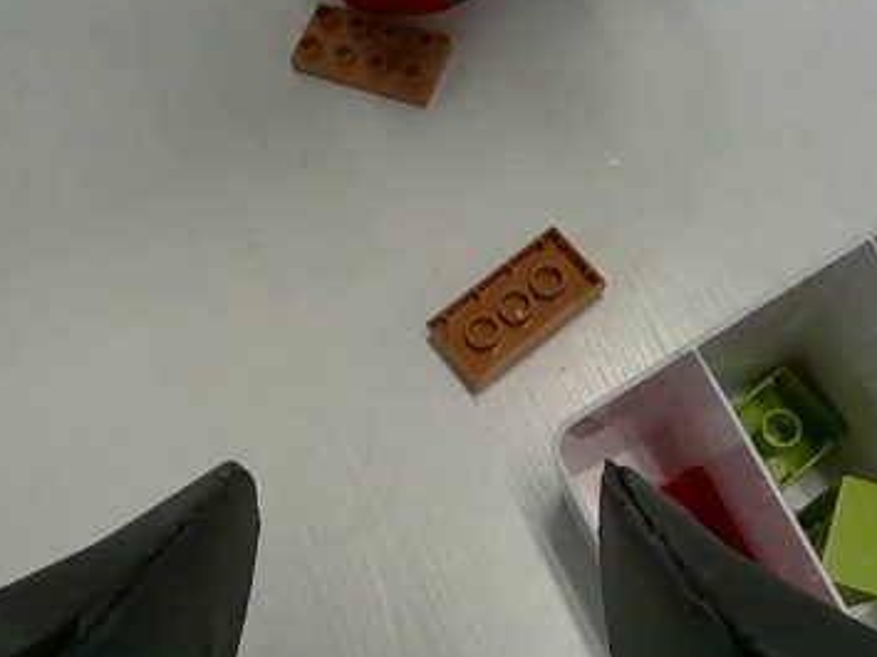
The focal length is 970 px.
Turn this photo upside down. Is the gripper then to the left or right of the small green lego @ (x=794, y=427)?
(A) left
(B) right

B

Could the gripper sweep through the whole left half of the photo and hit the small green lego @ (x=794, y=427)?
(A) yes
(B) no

B

